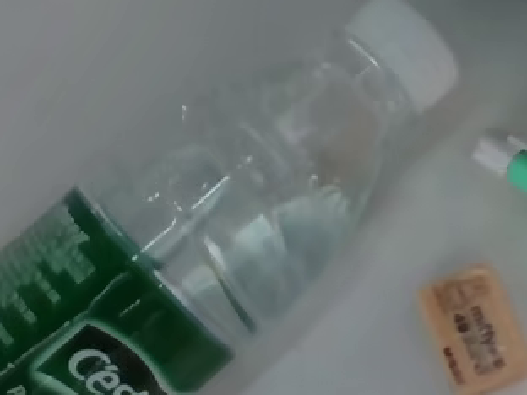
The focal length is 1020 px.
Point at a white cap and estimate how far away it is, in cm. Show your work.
Location: (392, 32)
Edges: (367, 4), (446, 92)
Size in pixels = sqrt((446 - 367)^2 + (92 - 4)^2) = 118 px
Real size: about 3.3 cm
Distance from the camera = focal length * real size / size in pixels = 1020 * 3.3 / 118 = 28.5 cm
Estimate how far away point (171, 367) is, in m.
0.253
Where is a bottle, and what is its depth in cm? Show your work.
Location: (78, 340)
Edges: (77, 190), (227, 361)
Size in pixels = sqrt((227 - 77)^2 + (361 - 190)^2) = 227 px
Real size: about 5.8 cm
Distance from the camera = focal length * real size / size in pixels = 1020 * 5.8 / 227 = 26.1 cm
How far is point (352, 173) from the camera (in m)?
0.278
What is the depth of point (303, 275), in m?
0.278
